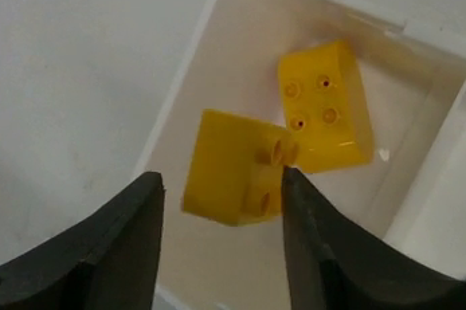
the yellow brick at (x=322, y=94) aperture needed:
4.2 cm.
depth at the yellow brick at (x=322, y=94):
24.9 cm.
